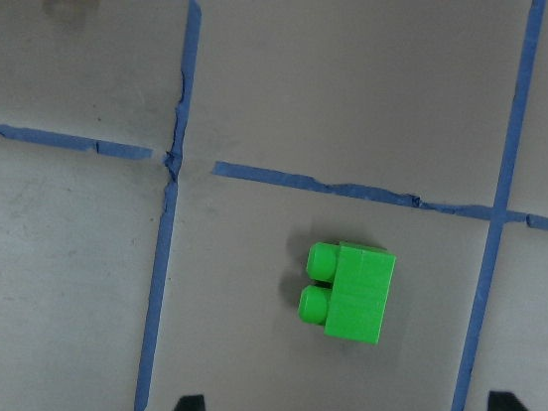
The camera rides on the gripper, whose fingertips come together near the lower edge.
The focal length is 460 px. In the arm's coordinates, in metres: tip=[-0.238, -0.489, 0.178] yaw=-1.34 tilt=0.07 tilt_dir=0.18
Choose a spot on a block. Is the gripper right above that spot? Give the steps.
Block: pixel (345, 303)
Where the gripper would land: (327, 313)
Offset right in the image: about 0.013 m
Offset up in the image: about 0.007 m
Image right, in the arm's axes = (cos(yaw), sin(yaw)) = (cos(-1.34), sin(-1.34)) = (0.229, -0.973)
Image up, in the arm's axes = (-sin(yaw), cos(yaw)) = (0.973, 0.229)
Move = offset right * image right + offset up * image up = 0.013 * (0.229, -0.973) + 0.007 * (0.973, 0.229) = (0.010, -0.011) m
New position = tip + move = (-0.238, -0.489) + (0.010, -0.011) = (-0.228, -0.500) m
Length of the move = sqrt(0.010^2 + (-0.011)^2) = 0.015 m
Lined up (within 0.02 m)? 0.015 < 0.02, so yes
